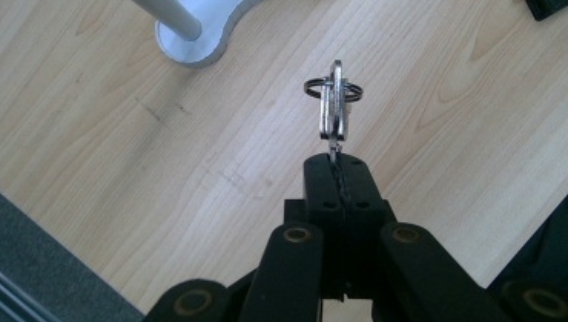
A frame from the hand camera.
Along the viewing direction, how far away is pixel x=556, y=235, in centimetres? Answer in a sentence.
The range from the camera to pixel x=556, y=235 is 29.0 centimetres.
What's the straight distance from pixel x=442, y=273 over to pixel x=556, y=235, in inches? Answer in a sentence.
The real-world distance between pixel x=442, y=273 and pixel x=556, y=235 is approximately 12.6 inches.
